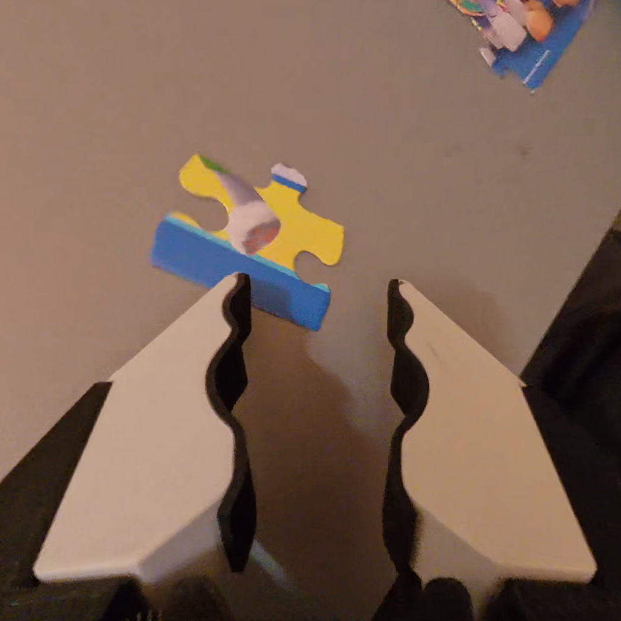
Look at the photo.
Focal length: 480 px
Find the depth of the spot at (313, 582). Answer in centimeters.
About 14.5cm
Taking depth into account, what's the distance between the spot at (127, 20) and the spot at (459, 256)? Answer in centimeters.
About 15.1cm
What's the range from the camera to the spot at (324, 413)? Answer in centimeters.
About 16.2cm
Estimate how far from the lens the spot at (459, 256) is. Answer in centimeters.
About 20.5cm
